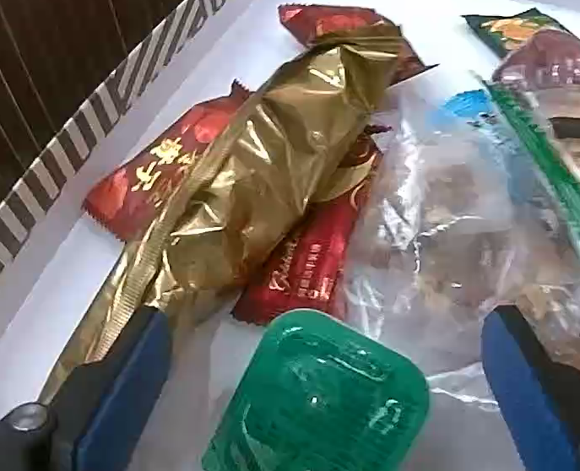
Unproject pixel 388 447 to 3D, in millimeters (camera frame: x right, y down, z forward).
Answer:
(21, 48, 107)

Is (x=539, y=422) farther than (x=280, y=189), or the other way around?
(x=280, y=189)

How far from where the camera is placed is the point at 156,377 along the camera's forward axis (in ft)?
0.350

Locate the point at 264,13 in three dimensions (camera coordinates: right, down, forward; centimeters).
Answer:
(-1.5, -12.0, 26.5)

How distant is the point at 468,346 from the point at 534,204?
0.039 m

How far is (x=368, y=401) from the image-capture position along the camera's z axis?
0.364 feet

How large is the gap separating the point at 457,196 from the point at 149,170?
0.106 meters

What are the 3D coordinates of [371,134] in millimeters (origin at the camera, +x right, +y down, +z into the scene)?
(29, -36, 182)

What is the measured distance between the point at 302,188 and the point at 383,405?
0.073m

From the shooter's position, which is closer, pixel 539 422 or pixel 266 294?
pixel 539 422

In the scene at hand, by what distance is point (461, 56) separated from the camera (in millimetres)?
229

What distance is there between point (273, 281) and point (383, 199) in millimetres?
45

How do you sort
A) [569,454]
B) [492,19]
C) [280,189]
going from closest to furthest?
[569,454], [280,189], [492,19]

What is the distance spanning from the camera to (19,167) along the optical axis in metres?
0.387

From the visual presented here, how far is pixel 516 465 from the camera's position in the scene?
0.409ft

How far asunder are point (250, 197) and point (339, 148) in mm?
35

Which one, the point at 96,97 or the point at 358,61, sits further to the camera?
the point at 96,97

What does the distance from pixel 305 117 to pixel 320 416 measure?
0.087 metres

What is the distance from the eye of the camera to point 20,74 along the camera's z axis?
35.6cm

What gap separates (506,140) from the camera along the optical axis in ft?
0.418

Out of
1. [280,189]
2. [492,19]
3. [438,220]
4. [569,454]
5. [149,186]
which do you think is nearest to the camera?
[569,454]

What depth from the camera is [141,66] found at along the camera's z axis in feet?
0.654

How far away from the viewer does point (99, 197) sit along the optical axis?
18.0 centimetres
